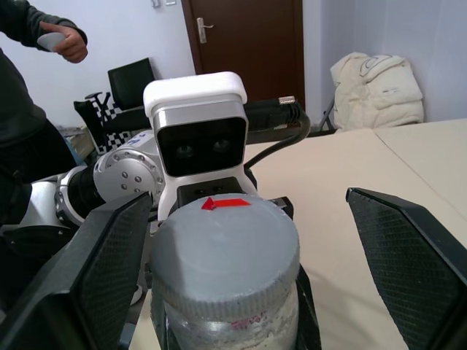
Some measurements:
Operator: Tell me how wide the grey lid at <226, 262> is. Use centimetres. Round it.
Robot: approx. 4 cm
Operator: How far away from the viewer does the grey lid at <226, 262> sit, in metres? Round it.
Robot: approx. 0.08 m
